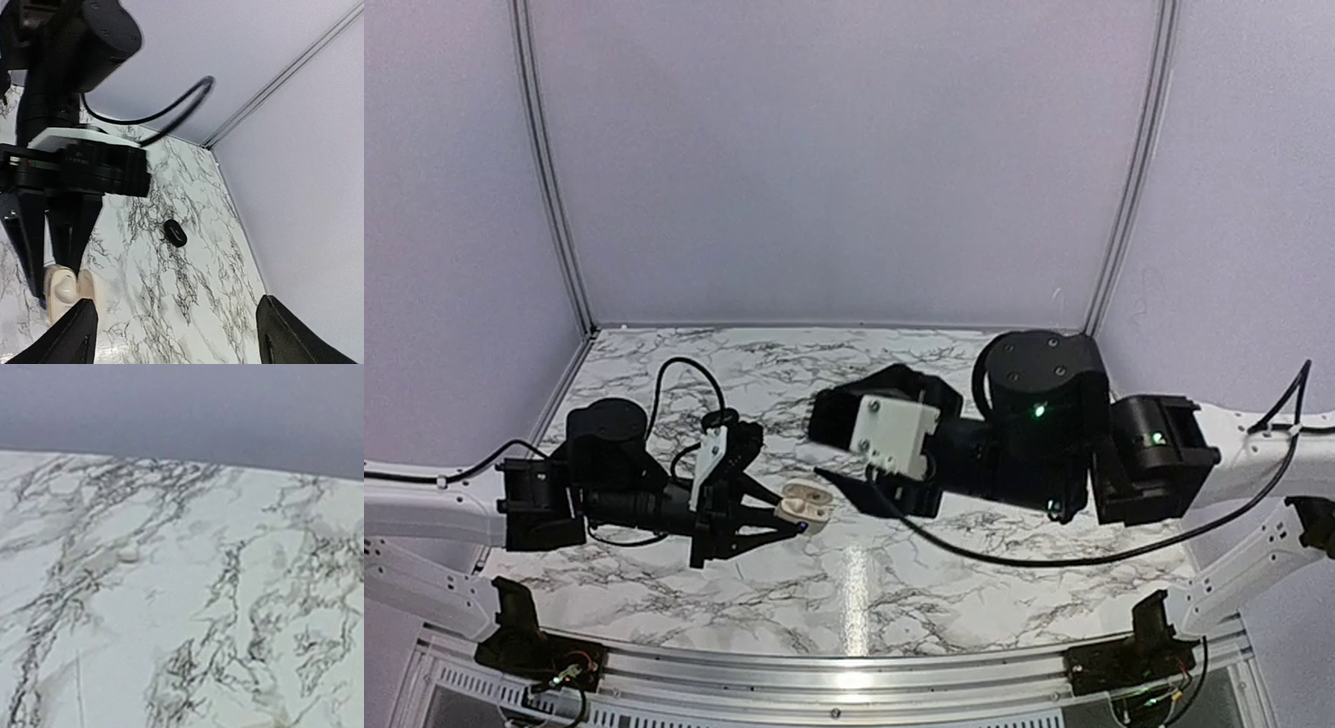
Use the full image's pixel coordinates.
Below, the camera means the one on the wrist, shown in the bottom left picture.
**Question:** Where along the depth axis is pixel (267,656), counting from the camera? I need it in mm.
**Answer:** About 443 mm

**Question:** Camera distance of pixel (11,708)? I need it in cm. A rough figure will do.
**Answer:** About 42 cm

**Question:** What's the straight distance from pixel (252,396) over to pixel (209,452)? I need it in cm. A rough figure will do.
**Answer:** About 9 cm

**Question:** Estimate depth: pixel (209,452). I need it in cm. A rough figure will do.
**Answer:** About 78 cm

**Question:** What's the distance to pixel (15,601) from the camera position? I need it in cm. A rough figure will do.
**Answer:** About 53 cm

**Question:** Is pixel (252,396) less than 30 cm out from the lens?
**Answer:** No

